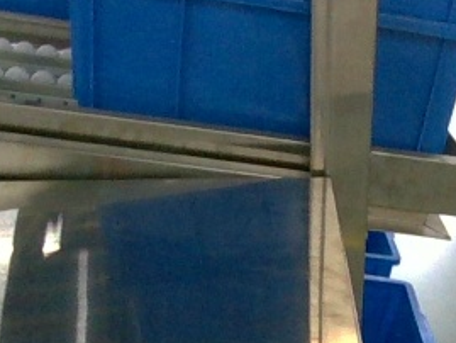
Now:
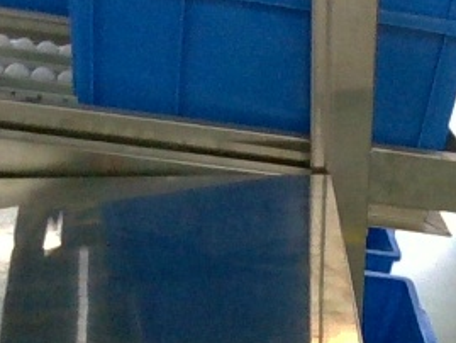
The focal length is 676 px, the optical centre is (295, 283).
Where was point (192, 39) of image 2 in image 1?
[192, 43]
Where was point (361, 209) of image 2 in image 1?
[361, 212]
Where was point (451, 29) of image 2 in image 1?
[451, 33]
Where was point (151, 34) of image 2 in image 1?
[151, 38]
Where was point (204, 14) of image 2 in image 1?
[204, 17]
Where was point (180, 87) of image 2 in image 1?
[180, 90]
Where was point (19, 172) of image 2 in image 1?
[18, 174]
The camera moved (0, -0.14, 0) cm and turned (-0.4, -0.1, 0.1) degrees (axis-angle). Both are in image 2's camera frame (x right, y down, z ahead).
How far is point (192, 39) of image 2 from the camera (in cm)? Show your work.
Same point in image 1: (192, 43)
Lens distortion: small
With the camera's turn undone = (192, 43) rotated by (0.4, 0.1, -0.1) degrees = (193, 38)
Parallax in x = 193 − 192 = 1 px, too small to triangulate
Estimated depth ≈ 77.0 cm
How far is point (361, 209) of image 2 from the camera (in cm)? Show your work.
Same point in image 1: (361, 212)
Lens distortion: small
With the camera's turn undone = (361, 212) rotated by (0.4, 0.1, -0.1) degrees = (362, 207)
Parallax in y = 207 − 209 = -2 px, too small to triangulate
Estimated depth ≈ 77.0 cm
